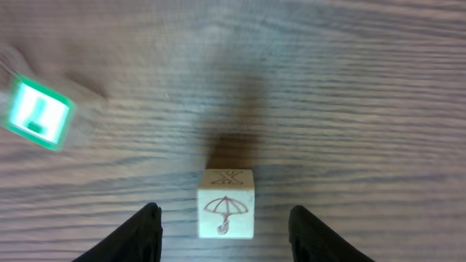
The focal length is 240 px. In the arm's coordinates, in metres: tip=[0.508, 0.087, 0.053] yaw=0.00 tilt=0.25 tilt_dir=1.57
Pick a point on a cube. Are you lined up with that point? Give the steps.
Cube: at (226, 190)
Where the gripper would land: (231, 185)
Offset right in the picture ~ -0.002 m
Offset up in the picture ~ -0.002 m
Picture right, in the arm's axes = (cos(yaw), sin(yaw)) = (cos(0.00), sin(0.00)) = (1.000, 0.000)
Picture up, in the arm's axes = (-sin(yaw), cos(yaw)) = (0.000, 1.000)
Move = offset right * picture right + offset up * picture up = -0.002 * (1.000, 0.000) + (-0.002) * (0.000, 1.000) = (-0.002, -0.002) m
Target = tip + move = (0.508, 0.087) + (-0.002, -0.002) = (0.506, 0.085) m
Distance to move = sqrt((-0.002)**2 + (-0.002)**2) = 0.003 m
Lined up (within 0.02 m)? 0.003 < 0.02, so yes
